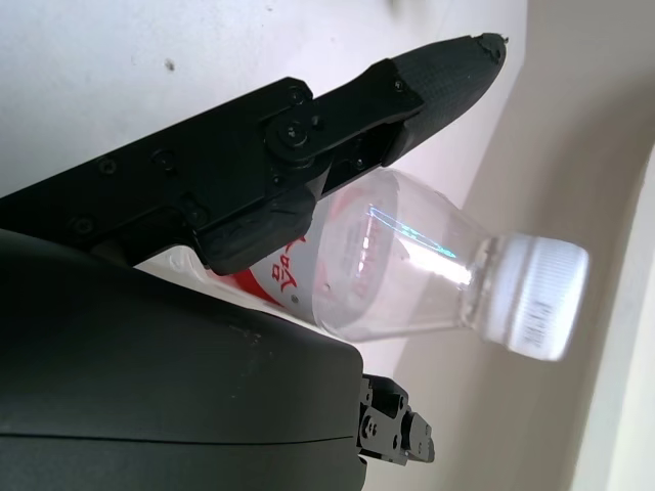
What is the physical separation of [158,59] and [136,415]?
16.5 cm

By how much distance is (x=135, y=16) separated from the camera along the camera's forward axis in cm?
15.9

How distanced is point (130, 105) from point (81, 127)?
22mm

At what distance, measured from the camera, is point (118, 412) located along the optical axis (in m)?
0.052

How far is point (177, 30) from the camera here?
176 millimetres

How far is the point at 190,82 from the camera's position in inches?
7.44

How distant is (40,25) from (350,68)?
20.4 cm

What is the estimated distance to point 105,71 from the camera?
0.155m

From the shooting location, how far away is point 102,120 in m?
0.159

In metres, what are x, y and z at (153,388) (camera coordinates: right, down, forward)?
(-0.026, 0.020, 0.056)

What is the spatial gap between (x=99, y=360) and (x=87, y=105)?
139mm

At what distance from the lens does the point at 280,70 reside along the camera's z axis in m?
0.238

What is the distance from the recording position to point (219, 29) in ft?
0.635

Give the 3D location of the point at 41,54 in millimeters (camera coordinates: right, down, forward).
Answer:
(-101, -66, 136)

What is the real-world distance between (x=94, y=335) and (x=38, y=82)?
0.430 feet

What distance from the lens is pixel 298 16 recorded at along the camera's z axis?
0.236m

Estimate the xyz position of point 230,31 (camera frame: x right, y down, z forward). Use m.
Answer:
(-0.053, -0.108, 0.200)
